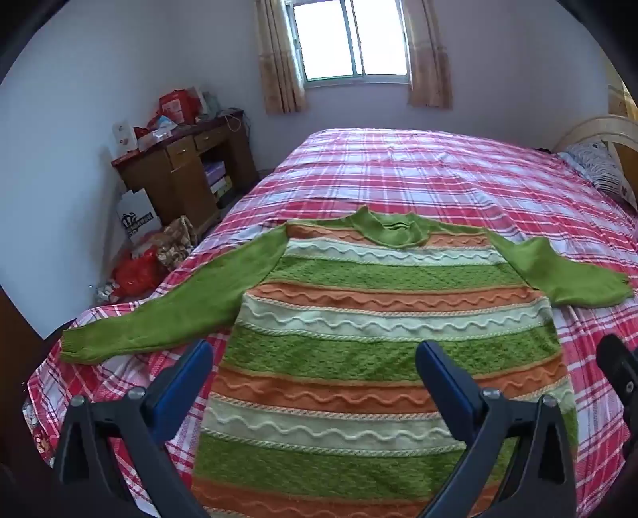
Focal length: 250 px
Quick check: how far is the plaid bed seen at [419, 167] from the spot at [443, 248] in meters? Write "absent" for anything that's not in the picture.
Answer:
0.371m
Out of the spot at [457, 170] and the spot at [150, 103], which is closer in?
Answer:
The spot at [457, 170]
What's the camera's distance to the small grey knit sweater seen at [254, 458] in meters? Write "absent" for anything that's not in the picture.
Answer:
absent
